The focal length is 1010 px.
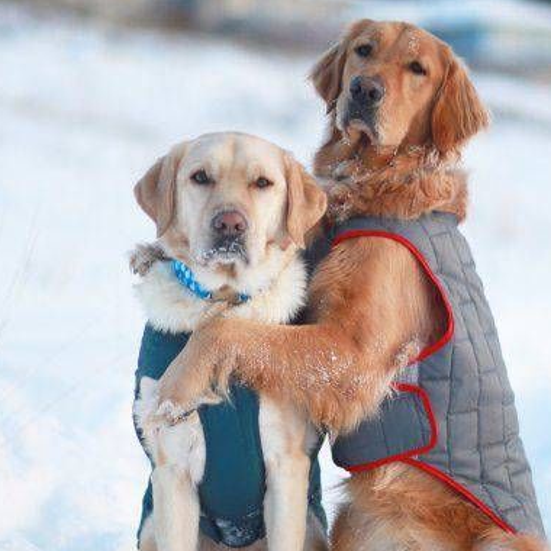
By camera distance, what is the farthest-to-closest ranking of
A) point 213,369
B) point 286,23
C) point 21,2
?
1. point 286,23
2. point 21,2
3. point 213,369

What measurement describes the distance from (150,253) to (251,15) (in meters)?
32.3

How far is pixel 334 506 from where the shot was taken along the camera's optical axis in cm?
315

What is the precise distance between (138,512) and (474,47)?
3765cm

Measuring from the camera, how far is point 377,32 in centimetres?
348

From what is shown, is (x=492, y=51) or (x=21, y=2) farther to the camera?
(x=492, y=51)

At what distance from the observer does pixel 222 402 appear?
9.39 feet

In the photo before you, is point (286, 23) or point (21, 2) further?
point (286, 23)

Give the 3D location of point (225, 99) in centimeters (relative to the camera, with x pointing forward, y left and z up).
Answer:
(1970, 96, 340)

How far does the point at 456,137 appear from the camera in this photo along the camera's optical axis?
131 inches

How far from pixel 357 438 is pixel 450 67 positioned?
4.27 ft

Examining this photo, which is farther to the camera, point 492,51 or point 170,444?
point 492,51

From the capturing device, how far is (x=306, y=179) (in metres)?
3.08

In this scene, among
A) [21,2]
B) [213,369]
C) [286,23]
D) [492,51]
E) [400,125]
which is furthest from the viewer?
[492,51]

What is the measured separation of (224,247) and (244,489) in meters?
0.70

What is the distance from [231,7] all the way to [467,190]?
38101mm

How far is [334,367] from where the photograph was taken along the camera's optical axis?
2.80 m

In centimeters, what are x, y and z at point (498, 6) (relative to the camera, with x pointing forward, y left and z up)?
(4049, -894, 1082)

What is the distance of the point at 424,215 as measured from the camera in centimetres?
307

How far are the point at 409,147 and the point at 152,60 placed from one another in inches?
715

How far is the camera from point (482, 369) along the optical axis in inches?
116

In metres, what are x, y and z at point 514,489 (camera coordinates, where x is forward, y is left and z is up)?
(2.99, -0.71, -0.64)

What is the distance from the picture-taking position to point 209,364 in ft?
9.20
